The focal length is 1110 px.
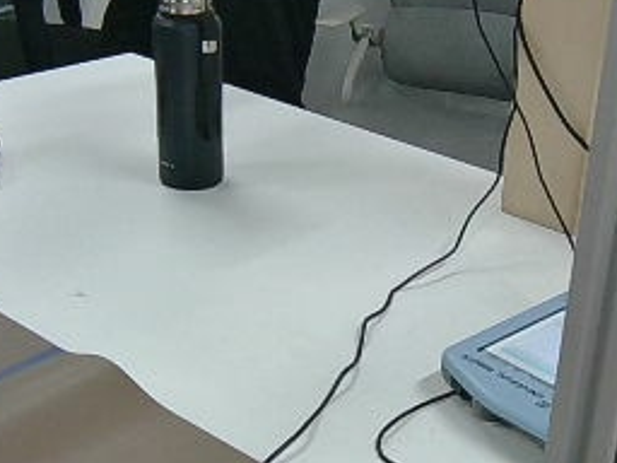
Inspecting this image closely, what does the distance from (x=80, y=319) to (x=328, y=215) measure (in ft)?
1.056

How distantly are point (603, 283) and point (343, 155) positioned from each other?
0.966 m

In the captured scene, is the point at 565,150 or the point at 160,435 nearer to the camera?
the point at 160,435

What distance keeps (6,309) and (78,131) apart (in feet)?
1.496

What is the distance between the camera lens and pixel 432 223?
1178 mm

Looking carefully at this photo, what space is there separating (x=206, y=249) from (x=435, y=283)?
229 millimetres

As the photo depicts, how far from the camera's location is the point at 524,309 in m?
1.003

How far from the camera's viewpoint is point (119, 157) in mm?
1322

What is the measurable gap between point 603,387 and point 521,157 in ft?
2.559

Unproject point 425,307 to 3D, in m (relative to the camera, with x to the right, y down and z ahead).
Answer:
(0.106, 0.069, 1.007)

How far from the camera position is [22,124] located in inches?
56.03

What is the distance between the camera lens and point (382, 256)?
43.37 inches

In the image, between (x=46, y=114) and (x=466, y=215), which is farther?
(x=46, y=114)

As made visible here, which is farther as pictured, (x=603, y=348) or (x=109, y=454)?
(x=109, y=454)

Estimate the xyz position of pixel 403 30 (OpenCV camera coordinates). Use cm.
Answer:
(21.3, -44.6, 250.5)

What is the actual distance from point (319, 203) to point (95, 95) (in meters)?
0.456

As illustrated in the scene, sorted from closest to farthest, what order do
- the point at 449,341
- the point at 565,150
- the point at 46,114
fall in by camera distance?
the point at 449,341 < the point at 565,150 < the point at 46,114

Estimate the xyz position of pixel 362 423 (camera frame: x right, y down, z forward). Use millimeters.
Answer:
(41, 145, 837)

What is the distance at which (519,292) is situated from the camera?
1034 millimetres

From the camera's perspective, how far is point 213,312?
0.992 meters

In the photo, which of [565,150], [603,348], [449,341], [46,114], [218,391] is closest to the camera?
[603,348]

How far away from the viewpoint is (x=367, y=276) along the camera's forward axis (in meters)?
1.062

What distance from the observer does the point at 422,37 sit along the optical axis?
2.482 meters
